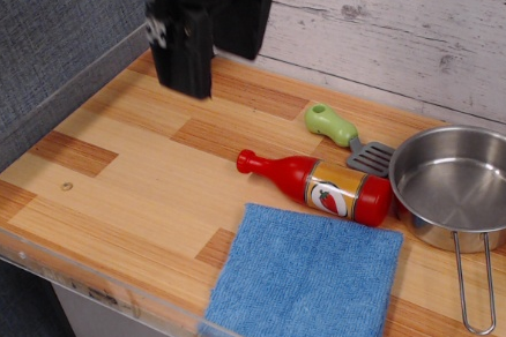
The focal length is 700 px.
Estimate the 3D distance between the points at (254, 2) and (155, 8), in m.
0.070
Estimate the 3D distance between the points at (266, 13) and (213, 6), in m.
0.046
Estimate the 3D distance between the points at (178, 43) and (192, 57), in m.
0.009
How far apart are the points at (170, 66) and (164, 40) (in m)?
0.032
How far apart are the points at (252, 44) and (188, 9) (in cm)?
7.6
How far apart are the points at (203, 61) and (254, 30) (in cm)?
5.9
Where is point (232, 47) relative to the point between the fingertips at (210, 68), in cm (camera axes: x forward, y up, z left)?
1.9, 1.6, -1.0
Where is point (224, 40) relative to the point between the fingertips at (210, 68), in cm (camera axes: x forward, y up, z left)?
1.9, 2.0, -0.5
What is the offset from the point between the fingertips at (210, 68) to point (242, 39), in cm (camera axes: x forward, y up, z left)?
1.3, 1.9, -1.6
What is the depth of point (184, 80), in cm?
35.4
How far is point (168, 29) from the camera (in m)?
0.318
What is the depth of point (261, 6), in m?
0.379
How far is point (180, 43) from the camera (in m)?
0.331
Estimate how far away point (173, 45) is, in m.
0.333
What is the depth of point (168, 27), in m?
0.318
